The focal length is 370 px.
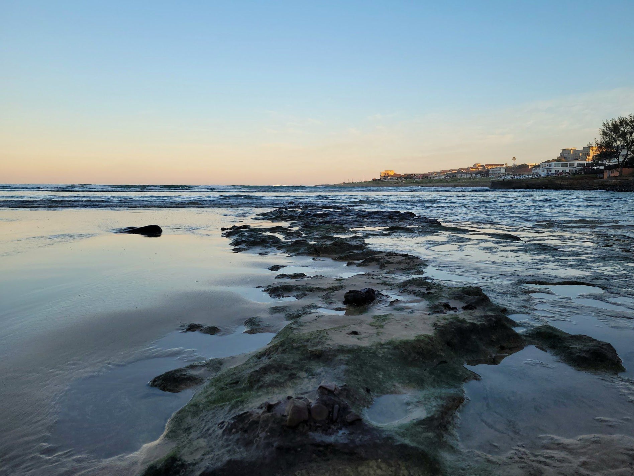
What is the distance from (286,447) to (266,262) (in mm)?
4509

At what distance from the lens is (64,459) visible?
154 centimetres

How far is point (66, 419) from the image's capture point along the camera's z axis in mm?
1815

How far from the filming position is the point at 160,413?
6.16ft

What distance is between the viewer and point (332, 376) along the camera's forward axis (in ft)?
6.52

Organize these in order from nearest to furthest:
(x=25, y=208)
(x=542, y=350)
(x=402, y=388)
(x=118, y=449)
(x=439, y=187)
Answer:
(x=118, y=449), (x=402, y=388), (x=542, y=350), (x=25, y=208), (x=439, y=187)

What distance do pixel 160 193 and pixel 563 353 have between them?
39.6 m

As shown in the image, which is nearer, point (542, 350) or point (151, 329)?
point (542, 350)

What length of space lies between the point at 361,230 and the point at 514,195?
28.1m

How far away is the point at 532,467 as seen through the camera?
142 cm

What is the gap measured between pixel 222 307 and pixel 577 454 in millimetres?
2888

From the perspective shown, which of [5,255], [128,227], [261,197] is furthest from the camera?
[261,197]

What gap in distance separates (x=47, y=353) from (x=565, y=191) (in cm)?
4779

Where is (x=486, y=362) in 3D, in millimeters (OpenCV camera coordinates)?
(1100, 808, 2356)

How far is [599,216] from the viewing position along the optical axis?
1302 cm

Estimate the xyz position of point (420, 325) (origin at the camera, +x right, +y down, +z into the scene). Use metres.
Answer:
(0.77, 0.64, 2.69)

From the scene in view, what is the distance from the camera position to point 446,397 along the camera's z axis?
1.91 m

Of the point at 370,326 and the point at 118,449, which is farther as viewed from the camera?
the point at 370,326

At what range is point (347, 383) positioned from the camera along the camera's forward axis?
1933mm

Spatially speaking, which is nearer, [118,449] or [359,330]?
[118,449]

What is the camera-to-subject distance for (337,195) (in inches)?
1624

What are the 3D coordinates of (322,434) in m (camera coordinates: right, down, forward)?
(0.02, 0.80, 1.49)

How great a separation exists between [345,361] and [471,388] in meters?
0.72
